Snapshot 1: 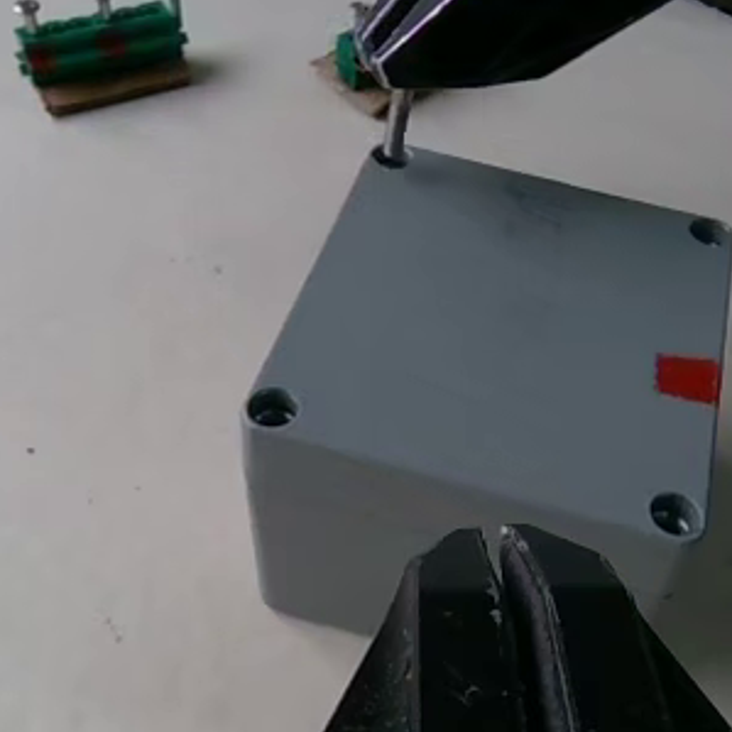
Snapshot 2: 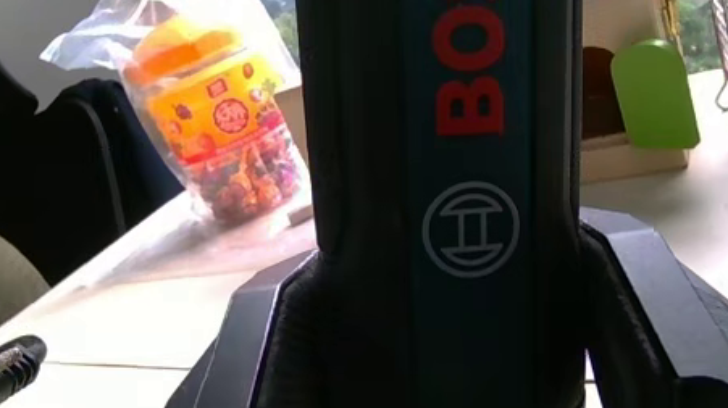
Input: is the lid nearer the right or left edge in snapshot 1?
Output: right
